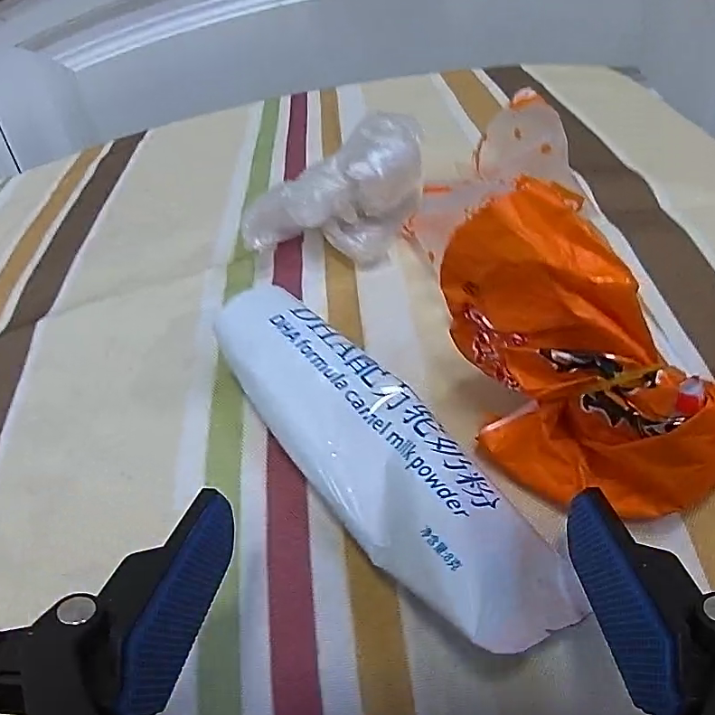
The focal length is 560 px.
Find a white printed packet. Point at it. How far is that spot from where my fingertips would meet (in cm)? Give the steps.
Where the fingertips would meet: at (402, 502), depth ~ 13.1 cm
White printed packet: at (357, 430), depth ~ 14.0 cm
Ahead = object depth - fingertip depth = 14.0 - 13.1 = 0.9 cm
Right of the fingertips ~ -1.1 cm
Down from the fingertips ~ -1.6 cm
Distance = sqrt(ahead**2 + right**2 + down**2) = sqrt(0.9**2 + (-1.1)**2 + (-1.6)**2) = 2.1 cm
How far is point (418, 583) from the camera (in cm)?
11.5
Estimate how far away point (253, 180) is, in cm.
28.2
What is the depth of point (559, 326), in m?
0.116
